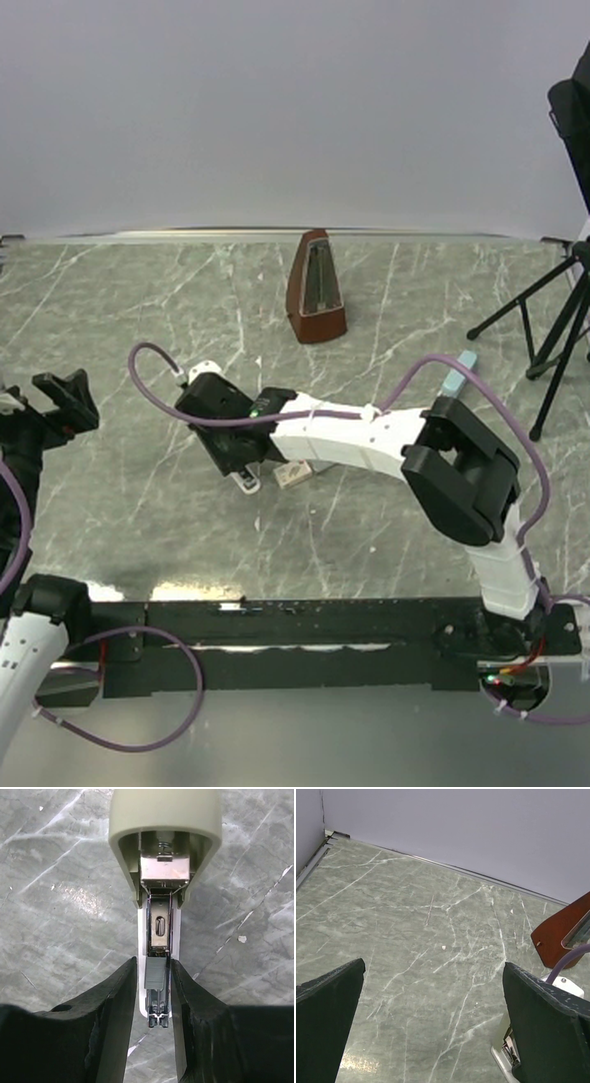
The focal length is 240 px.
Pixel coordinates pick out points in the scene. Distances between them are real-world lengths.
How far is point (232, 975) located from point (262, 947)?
0.032 metres

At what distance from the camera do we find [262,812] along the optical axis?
15.1 centimetres

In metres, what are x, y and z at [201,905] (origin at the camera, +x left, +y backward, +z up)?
(-0.039, -0.172, 0.022)

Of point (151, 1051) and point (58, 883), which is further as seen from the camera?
point (151, 1051)

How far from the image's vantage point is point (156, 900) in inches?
5.21

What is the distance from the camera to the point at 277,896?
167 millimetres

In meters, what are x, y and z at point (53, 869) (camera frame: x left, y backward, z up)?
(0.064, -0.168, 0.046)

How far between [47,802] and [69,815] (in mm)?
15

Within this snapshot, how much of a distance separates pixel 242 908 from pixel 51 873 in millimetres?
137

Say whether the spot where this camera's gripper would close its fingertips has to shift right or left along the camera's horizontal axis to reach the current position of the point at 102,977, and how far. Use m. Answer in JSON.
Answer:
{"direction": "left", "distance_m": 0.038}

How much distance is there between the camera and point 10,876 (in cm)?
17.1

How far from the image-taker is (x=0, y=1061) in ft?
0.106

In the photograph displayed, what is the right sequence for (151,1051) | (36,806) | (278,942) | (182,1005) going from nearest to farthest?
(182,1005)
(36,806)
(278,942)
(151,1051)

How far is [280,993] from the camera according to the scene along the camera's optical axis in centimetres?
19.1

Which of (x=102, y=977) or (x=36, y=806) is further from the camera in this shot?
(x=102, y=977)

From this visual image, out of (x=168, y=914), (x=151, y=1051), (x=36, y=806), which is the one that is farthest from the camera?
(x=151, y=1051)

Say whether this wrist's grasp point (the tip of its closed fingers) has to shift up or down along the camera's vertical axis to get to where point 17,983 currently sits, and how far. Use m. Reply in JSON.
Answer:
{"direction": "down", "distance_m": 0.020}

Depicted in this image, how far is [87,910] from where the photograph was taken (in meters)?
0.176

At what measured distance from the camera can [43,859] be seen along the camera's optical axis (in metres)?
0.167

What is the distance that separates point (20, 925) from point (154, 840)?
145mm

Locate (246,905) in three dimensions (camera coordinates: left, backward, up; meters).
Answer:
(-0.072, -0.170, 0.022)

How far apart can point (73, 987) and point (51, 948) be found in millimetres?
36

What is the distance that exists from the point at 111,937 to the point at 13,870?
0.081 metres

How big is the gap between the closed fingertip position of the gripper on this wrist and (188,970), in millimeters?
49

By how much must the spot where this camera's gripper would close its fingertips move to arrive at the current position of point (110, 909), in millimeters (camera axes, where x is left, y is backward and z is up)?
(30, -26, 37)

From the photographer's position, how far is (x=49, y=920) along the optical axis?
18.0 cm
